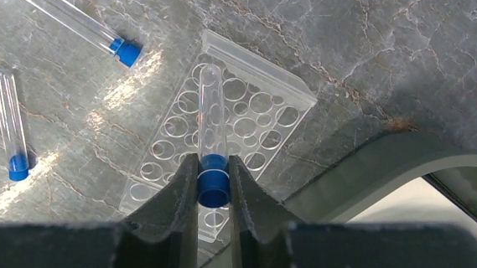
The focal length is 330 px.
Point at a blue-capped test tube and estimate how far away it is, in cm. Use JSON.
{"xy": [3, 82], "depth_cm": 21.5}
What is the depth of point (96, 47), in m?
0.208
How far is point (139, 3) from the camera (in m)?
0.197
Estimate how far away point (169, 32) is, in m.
0.206
